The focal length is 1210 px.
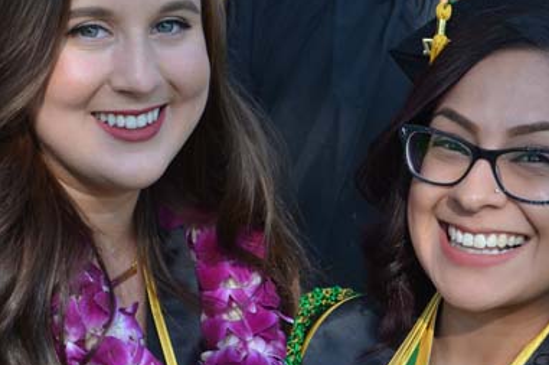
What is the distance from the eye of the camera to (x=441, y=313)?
2.09 metres

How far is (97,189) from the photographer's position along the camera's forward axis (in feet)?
7.11

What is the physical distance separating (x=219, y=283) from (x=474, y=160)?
2.27 feet

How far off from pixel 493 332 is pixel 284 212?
71cm

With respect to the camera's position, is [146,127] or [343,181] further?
[343,181]

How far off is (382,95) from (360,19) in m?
0.22

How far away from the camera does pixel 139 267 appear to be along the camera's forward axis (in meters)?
2.30

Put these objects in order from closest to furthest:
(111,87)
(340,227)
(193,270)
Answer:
(111,87)
(193,270)
(340,227)

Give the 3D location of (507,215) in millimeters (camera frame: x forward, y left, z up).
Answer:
(1826, -354, -50)

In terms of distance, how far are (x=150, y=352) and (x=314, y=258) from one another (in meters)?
0.93

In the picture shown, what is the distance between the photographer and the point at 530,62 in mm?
1861

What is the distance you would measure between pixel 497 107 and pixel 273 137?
1232 mm

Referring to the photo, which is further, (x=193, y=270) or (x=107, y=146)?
(x=193, y=270)

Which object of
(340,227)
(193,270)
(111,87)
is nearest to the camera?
(111,87)

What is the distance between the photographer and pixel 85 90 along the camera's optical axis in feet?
6.41

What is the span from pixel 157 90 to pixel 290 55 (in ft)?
4.22

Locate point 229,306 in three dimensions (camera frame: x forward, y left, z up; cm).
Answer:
(233, 9, -24)

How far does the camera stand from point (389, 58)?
10.6 feet

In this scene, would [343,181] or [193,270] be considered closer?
[193,270]

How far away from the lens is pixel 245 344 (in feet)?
7.47

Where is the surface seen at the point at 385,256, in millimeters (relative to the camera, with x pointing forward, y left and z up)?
(2180, -200, -133)

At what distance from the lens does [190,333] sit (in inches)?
90.0

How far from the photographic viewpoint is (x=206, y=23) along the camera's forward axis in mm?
2189
